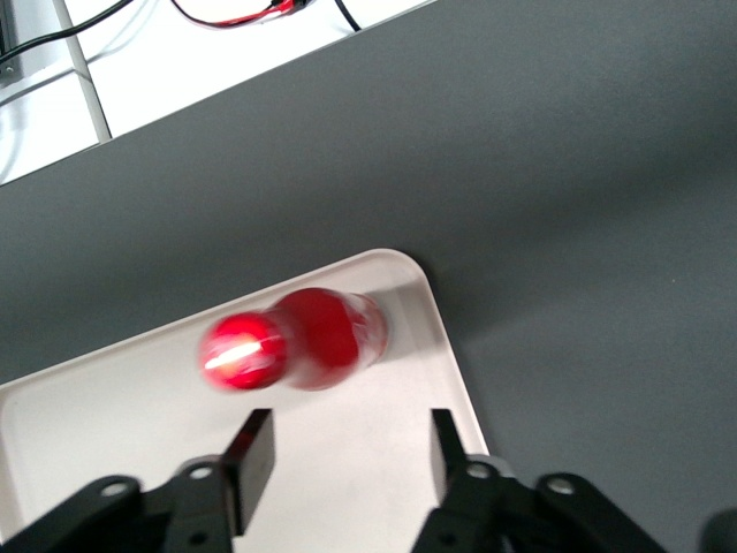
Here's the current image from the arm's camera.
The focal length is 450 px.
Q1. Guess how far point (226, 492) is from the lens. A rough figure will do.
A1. Close to 10 centimeters.

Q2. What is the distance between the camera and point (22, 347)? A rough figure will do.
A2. Roughly 36 centimeters.

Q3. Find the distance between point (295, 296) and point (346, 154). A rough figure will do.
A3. Looks like 16 centimeters.

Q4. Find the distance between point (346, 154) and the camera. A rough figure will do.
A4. Somewhere near 34 centimeters.

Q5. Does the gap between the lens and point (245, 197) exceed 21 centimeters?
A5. yes

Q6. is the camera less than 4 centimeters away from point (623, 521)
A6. no

